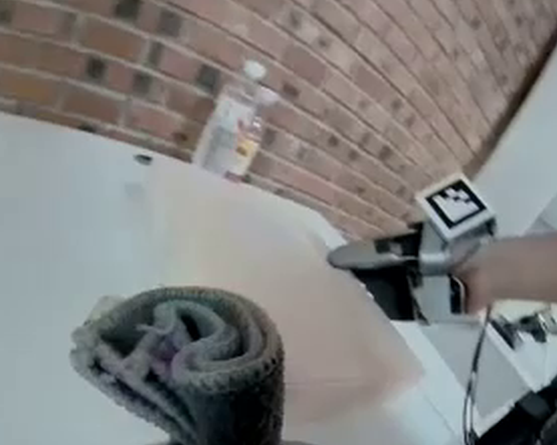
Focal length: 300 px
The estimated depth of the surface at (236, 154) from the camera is 61.7 cm.
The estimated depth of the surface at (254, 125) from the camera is 61.7 cm.
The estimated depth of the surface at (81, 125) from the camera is 50.2 cm.
